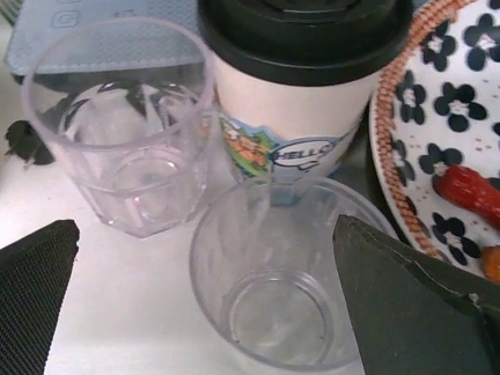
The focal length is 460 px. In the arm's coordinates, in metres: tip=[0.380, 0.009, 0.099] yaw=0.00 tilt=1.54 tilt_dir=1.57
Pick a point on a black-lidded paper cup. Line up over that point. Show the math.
Black-lidded paper cup: at (306, 46)
Going straight down, the gripper lands at: (204, 324)
Error right in the picture: about 0.044 m
Error up in the picture: about 0.059 m
Picture right, in the arm's axes = (cos(yaw), sin(yaw)) = (cos(0.00), sin(0.00)) = (1.000, 0.000)
Picture up, in the arm's axes = (-sin(yaw), cos(yaw)) = (0.000, 1.000)
Move = error right * picture right + error up * picture up = 0.044 * (1.000, 0.000) + 0.059 * (0.000, 1.000) = (0.044, 0.059) m
New position = tip + move = (0.380, 0.009) + (0.044, 0.059) = (0.424, 0.068) m
Length of the move = sqrt(0.044^2 + 0.059^2) = 0.074 m
Lined up before the move (within 0.02 m)? 0.074 >= 0.02, so no
